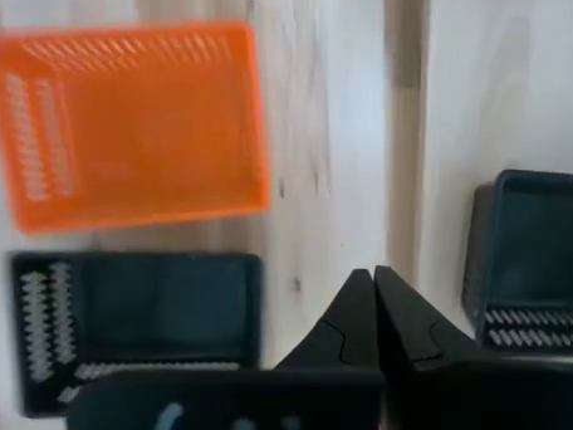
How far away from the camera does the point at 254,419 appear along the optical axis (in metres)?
0.037

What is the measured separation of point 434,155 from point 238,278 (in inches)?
6.83

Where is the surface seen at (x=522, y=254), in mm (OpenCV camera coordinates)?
(186, 31, 306)

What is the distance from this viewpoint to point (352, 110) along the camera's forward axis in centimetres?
30.2

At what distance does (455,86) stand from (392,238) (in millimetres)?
123

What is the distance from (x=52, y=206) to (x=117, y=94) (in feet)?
0.288

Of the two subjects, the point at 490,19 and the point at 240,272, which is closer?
the point at 490,19

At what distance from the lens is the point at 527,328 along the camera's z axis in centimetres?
28.5

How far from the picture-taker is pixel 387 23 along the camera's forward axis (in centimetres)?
29.1

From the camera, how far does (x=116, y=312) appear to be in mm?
327

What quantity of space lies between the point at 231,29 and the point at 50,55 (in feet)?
0.381

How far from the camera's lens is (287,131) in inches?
11.99

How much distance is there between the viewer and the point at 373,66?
0.297 m

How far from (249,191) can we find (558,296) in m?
0.257

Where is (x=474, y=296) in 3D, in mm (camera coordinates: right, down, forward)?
(129, 56, 269)

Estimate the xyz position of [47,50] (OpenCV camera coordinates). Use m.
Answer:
(-0.148, -0.102, 0.267)

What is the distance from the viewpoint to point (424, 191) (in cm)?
28.1

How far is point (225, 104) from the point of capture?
0.300 m

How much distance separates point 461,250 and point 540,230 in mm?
77

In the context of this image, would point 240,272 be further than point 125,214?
Yes

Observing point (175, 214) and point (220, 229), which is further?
point (220, 229)
